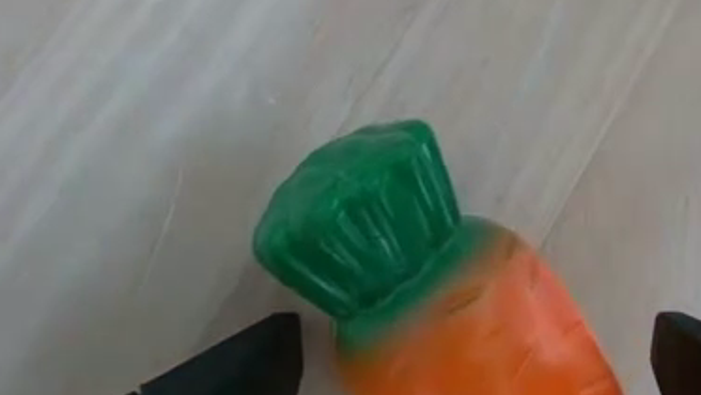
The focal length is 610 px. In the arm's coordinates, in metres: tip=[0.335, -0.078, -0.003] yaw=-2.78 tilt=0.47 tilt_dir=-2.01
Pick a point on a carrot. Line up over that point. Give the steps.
Carrot: pixel (474, 386)
Where the gripper would land: (479, 345)
Offset right in the image ~ -0.008 m
Offset up in the image ~ -0.002 m
Image right, in the arm's axes = (cos(yaw), sin(yaw)) = (cos(-2.78), sin(-2.78)) = (-0.935, -0.354)
Image up, in the arm's axes = (-sin(yaw), cos(yaw)) = (0.354, -0.935)
Move = offset right * image right + offset up * image up = -0.008 * (-0.935, -0.354) + (-0.002) * (0.354, -0.935) = (0.007, 0.005) m
New position = tip + move = (0.335, -0.078) + (0.007, 0.005) = (0.342, -0.073) m
Distance to move = sqrt(0.007**2 + 0.005**2) = 0.009 m
Lined up before moving (within 0.02 m)? 0.009 < 0.02, so yes
